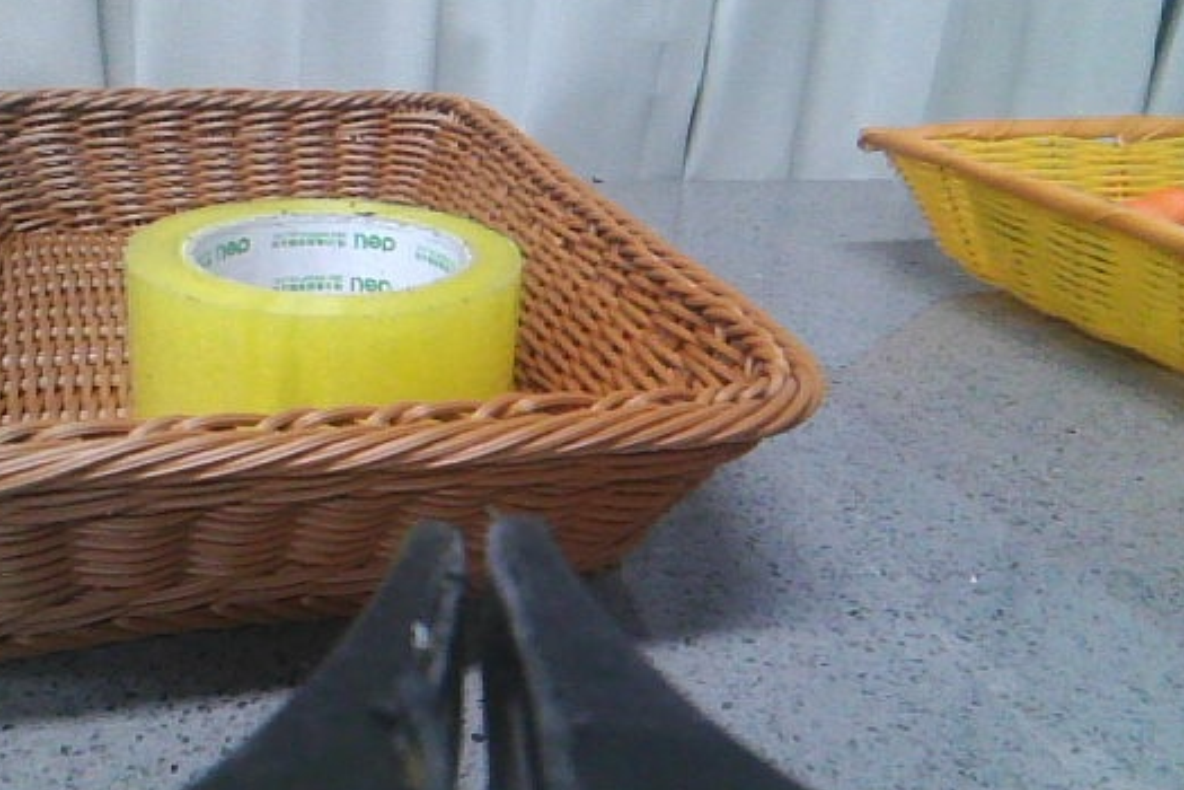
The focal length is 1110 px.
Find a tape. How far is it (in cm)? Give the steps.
Position in the image: (269, 308)
Endpoints: (126, 311), (518, 296)
Apparent size = sqrt((518 - 126)**2 + (311 - 296)**2) = 392 px
True size ~ 10.3 cm
Depth = focal length * true size / apparent size = 1110 * 10.3 / 392 = 29.2 cm
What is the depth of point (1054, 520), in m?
0.332
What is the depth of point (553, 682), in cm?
8.0
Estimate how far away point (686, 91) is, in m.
0.675
